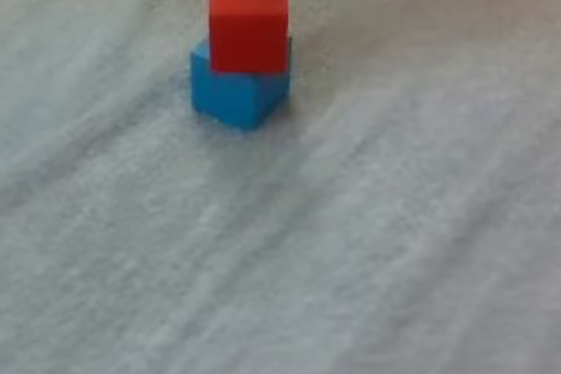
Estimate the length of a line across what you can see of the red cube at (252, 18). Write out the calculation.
Real size ≈ 3.7 cm
Endpoints: (210, 18), (287, 18)
Size in the image = 287 - 210 = 77 px
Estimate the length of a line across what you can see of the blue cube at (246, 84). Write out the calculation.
Real size ≈ 5.2 cm
Endpoints: (191, 84), (289, 84)
Size in the image = 289 - 191 = 98 px
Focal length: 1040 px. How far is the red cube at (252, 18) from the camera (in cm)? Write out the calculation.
Depth = focal length * real size / size in the image = 1040 * 3.7 / 77 = 50.0 cm
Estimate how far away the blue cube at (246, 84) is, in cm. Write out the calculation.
Depth = focal length * real size / size in the image = 1040 * 5.2 / 98 = 55.2 cm
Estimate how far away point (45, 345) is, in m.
0.464
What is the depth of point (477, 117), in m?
0.546
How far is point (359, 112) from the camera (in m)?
0.554
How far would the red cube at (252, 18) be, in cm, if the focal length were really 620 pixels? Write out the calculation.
Depth = focal length * real size / size in the image = 620 * 3.7 / 77 = 29.8 cm
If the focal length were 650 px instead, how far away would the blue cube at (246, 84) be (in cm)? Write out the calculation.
Depth = focal length * real size / size in the image = 650 * 5.2 / 98 = 34.5 cm
